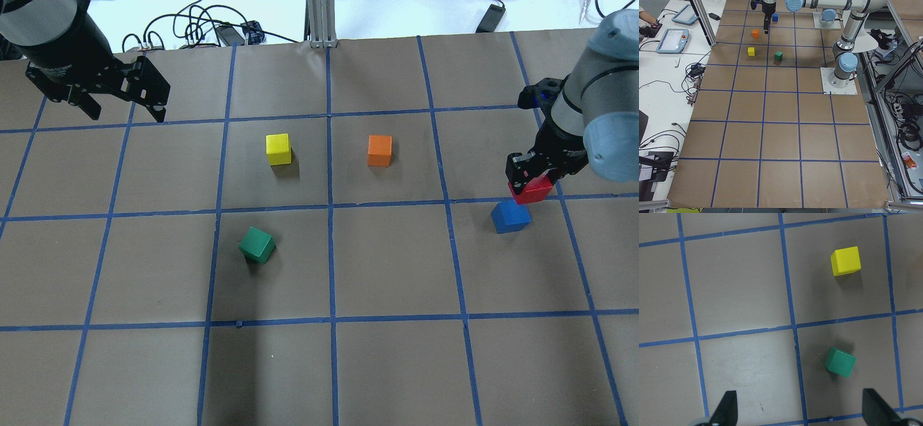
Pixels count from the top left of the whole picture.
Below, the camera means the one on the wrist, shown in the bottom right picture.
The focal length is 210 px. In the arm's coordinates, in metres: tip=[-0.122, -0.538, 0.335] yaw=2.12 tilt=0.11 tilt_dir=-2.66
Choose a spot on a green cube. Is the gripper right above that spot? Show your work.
Green cube: at (840, 362)
Where the gripper would land: (787, 343)
Offset right in the picture ≈ 0.113 m
Offset up in the picture ≈ -0.040 m
Picture right, in the arm's axes = (cos(yaw), sin(yaw)) = (cos(2.12), sin(2.12)) = (-0.522, 0.853)
Picture up, in the arm's axes = (-sin(yaw), cos(yaw)) = (-0.853, -0.522)
Move = offset right · picture right + offset up · picture up = 0.113 · (-0.522, 0.853) + (-0.040) · (-0.853, -0.522) = (-0.025, 0.117) m
New position = tip + move = (-0.122, -0.538) + (-0.025, 0.117) = (-0.147, -0.421) m
Length of the move = √((-0.025)² + 0.117²) = 0.120 m
Lined up (within 0.02 m)? 0.120 ≥ 0.02, so no
